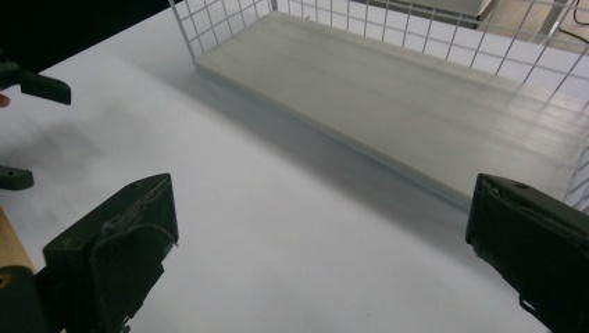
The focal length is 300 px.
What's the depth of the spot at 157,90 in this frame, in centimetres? It's about 36.8 centimetres away.
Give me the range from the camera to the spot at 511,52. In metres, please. The spot at 511,52 sits about 0.340 metres away.
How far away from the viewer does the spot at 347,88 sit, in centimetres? Its depth is about 30.7 centimetres.
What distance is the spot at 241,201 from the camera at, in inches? I'd estimate 10.1 inches.
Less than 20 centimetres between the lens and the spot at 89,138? no
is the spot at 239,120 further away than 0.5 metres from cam no
